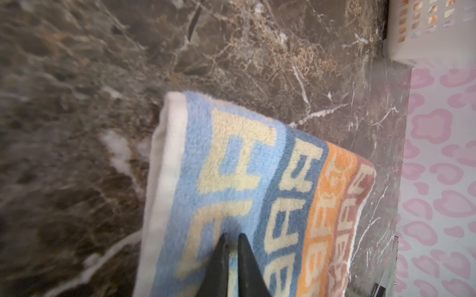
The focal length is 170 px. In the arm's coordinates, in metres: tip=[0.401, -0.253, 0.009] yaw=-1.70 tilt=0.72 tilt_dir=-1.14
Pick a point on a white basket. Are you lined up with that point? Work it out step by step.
White basket: pixel (424, 31)
Going straight down, the gripper lands at: (223, 238)
Error right in the picture ≈ 0.282 m
Error up in the picture ≈ 0.176 m
Picture right, in the arm's axes = (cos(yaw), sin(yaw)) = (cos(-1.70), sin(-1.70)) = (-0.129, -0.992)
Picture up, in the arm's axes = (-sin(yaw), cos(yaw)) = (0.992, -0.129)
Move = error right × picture right + error up × picture up = 0.282 × (-0.129, -0.992) + 0.176 × (0.992, -0.129) = (0.138, -0.302) m
New position = tip + move = (0.401, -0.253) + (0.138, -0.302) = (0.539, -0.555) m
Distance to move = √(0.138² + (-0.302)²) = 0.332 m
Lined up (within 0.02 m)? 0.332 ≥ 0.02, so no
